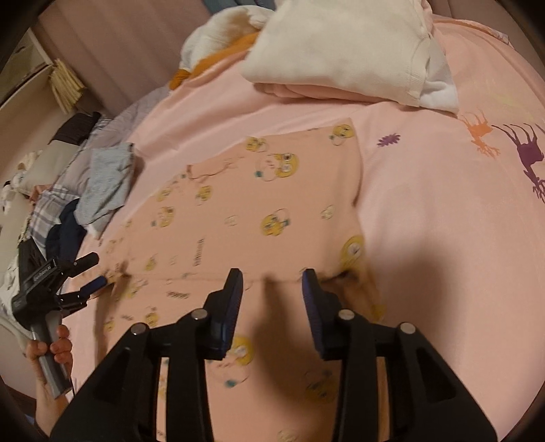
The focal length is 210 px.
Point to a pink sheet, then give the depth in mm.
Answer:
(443, 211), 118 mm

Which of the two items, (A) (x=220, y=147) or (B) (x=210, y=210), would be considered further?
(A) (x=220, y=147)

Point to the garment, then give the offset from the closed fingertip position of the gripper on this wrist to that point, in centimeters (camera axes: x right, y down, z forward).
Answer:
[259, 211], offset (-1.5, -4.7, 6.7)

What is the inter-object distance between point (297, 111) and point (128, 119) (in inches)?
40.91

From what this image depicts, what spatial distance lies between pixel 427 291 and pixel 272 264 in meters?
0.115

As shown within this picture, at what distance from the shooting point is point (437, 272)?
102 millimetres

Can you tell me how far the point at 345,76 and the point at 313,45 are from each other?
0.196 ft

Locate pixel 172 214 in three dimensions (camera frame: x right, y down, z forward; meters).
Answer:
(-0.143, -0.011, 0.271)

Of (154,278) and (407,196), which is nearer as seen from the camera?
(407,196)

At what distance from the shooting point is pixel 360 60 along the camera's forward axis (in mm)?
166

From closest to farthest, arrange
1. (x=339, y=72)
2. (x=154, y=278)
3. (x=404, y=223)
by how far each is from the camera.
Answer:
(x=404, y=223) < (x=339, y=72) < (x=154, y=278)

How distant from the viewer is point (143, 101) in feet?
2.923

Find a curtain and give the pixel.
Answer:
[112, 41]

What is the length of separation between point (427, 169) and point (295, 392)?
0.643 feet

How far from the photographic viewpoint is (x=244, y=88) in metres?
0.302

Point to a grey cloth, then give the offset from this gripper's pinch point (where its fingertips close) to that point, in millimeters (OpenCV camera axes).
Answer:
(106, 184), offset (-457, -142, 299)

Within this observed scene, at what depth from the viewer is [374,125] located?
0.188 m

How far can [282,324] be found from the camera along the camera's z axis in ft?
0.436

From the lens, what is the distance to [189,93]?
37.0cm

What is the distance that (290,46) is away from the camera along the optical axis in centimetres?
20.2

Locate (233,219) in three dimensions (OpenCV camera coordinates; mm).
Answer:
(-40, -3, 206)
